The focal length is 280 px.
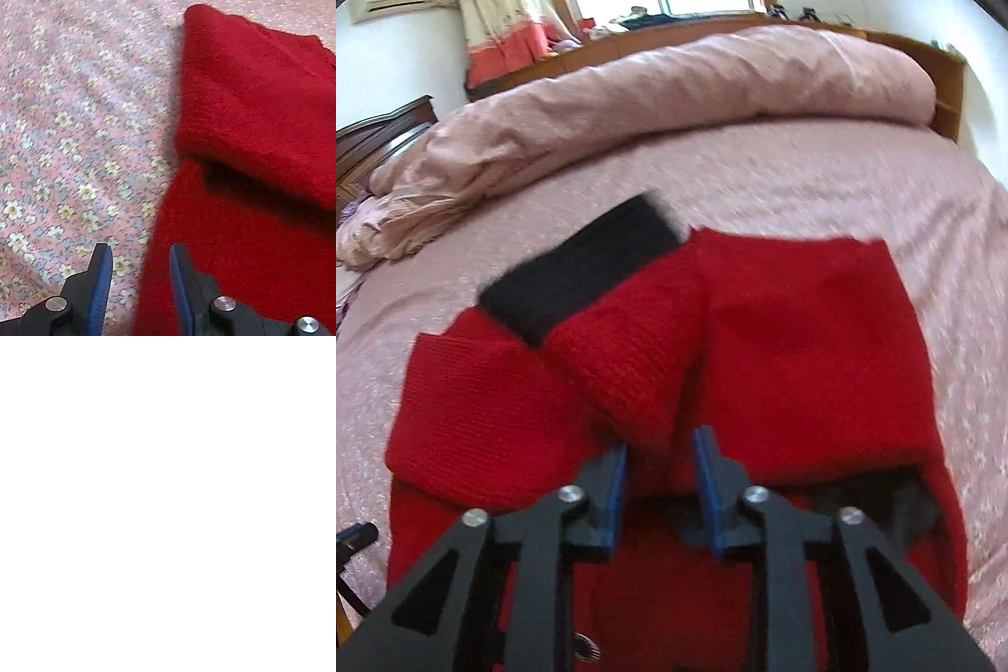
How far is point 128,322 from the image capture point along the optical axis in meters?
0.135

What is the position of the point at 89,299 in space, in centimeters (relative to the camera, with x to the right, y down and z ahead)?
(-2.4, 4.1, 7.7)

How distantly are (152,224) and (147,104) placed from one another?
0.085m

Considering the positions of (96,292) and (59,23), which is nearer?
(96,292)

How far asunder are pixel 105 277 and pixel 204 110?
111mm

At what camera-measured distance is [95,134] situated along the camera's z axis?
174 mm

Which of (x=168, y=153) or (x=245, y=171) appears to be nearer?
(x=245, y=171)

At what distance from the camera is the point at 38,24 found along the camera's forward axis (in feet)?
0.674

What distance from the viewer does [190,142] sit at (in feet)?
0.525

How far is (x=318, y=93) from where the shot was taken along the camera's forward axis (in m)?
0.202

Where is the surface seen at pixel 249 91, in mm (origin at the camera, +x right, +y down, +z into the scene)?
(56, -52, 177)

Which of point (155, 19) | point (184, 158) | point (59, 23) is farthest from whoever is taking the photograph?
point (155, 19)

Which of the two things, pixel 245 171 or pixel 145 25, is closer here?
pixel 245 171

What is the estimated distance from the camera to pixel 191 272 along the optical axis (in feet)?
0.313

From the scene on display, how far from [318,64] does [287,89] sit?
0.113 metres

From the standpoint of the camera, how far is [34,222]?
14.3 centimetres

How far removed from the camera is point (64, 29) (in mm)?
208

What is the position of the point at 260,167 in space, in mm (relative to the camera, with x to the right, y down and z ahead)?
(53, -1, 152)

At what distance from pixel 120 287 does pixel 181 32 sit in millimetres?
219

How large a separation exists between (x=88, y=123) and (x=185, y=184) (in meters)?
0.075

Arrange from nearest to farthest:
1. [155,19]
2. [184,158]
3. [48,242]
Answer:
[48,242]
[184,158]
[155,19]

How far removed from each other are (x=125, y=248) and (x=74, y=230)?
3.1 centimetres

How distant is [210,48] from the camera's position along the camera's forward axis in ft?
0.619
